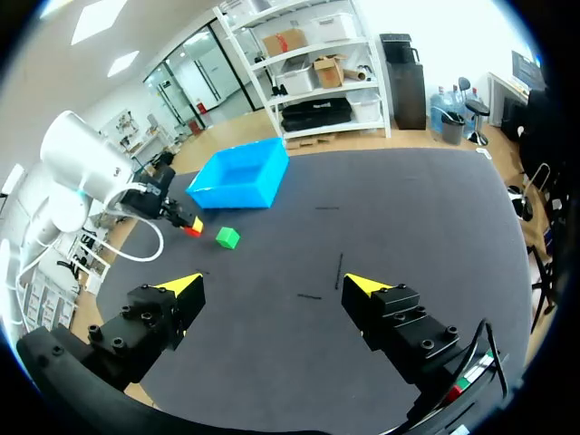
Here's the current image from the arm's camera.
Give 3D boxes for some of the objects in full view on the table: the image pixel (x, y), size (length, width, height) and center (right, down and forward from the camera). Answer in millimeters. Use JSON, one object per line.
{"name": "green cube", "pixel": [228, 238], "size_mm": [35, 34, 28], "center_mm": [-118, 46, 363]}

